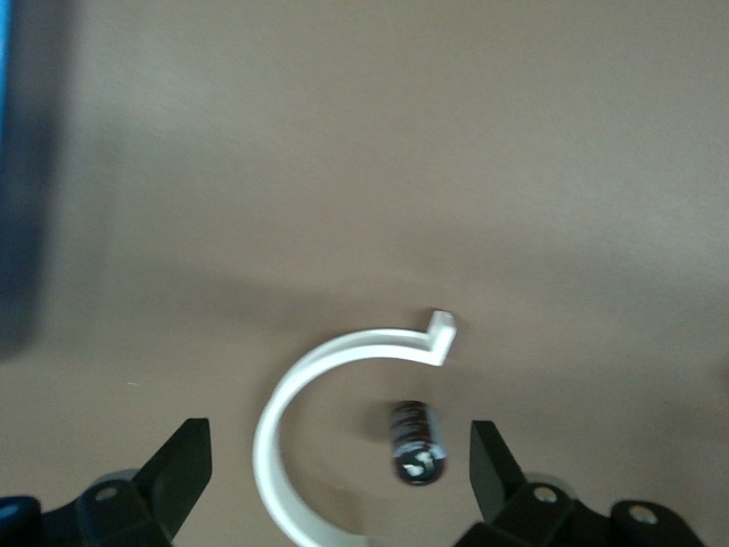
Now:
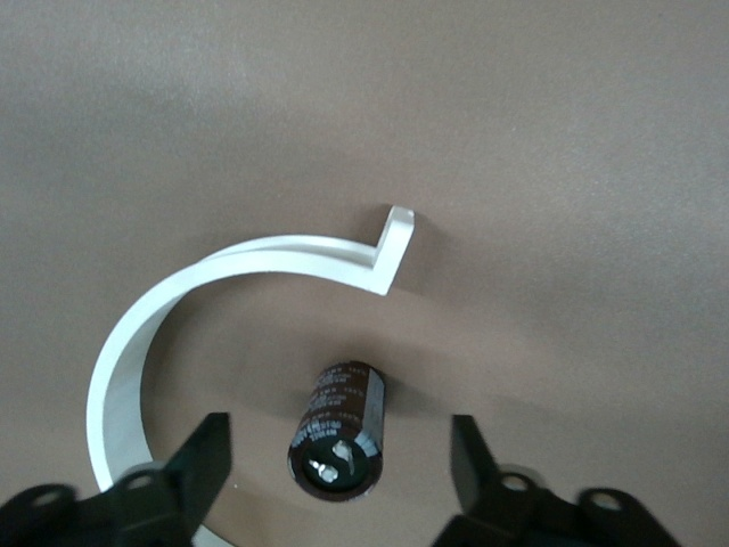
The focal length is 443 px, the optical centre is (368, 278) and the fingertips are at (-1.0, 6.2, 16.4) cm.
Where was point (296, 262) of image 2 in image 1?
[381, 351]
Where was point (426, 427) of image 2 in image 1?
[462, 436]
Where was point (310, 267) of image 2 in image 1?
[390, 353]
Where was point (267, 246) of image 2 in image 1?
[359, 341]
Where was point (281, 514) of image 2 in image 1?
[369, 502]
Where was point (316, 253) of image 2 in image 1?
[393, 344]
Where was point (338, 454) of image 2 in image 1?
[419, 459]
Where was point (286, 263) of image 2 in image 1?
[375, 352]
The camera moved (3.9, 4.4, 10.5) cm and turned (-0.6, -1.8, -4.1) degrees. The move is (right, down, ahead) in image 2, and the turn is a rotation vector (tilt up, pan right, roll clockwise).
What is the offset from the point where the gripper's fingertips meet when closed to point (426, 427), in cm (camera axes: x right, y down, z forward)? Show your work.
In image 1: (462, 436)
Lens distortion: small
Corrected for the turn = (462, 436) rotated by (0.6, 1.8, 4.1) degrees = (465, 439)
Parallax in x = 465 - 426 = 39 px
Pixels from centre = 465 - 368 = 97 px
Depth = (focal length × move right - pixels from centre × move ahead) / parallax = (443 × 3.9 - 97 × 10.5) / 39 = (1727.7 - 1018.5) / 39 = 709.2 / 39 = 18.2 cm
Right of the camera = (x - centre x) × depth / focal length = (426 - 368) × 18.2 / 443 = 2.4 cm
Down from the camera = (y - centre y) × depth / focal length = (427 - 278) × 18.2 / 443 = 6.1 cm
From the fingertips = (right, down, depth) - fingertips = (2.4, 6.1, 18.2) - (-1.0, 6.2, 16.4) = (3.4, -0.1, 1.8) cm
Between the fingers? no
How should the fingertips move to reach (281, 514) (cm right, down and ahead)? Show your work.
In image 1: (369, 502)
Lens distortion: small
Corrected for the turn = (369, 502) rotated by (0.6, 1.8, 4.1) degrees = (367, 496)
Parallax in x = 367 - 281 = 86 px
Pixels from centre = 367 - 368 = -1 px
Depth = (focal length × move right - pixels from centre × move ahead) / parallax = (443 × 3.9 - (-1) × 10.5) / 86 = (1727.7 - (-10.5)) / 86 = 1738.2 / 86 = 20.2 cm
Right of the camera = (x - centre x) × depth / focal length = (281 - 368) × 20.2 / 443 = -4.0 cm
Down from the camera = (y - centre y) × depth / focal length = (514 - 278) × 20.2 / 443 = 10.8 cm
From the fingertips = (right, down, depth) - fingertips = (-4.0, 10.8, 20.2) - (-1.0, 6.2, 16.4) = (-3.0, 4.6, 3.8) cm
Between the fingers? no
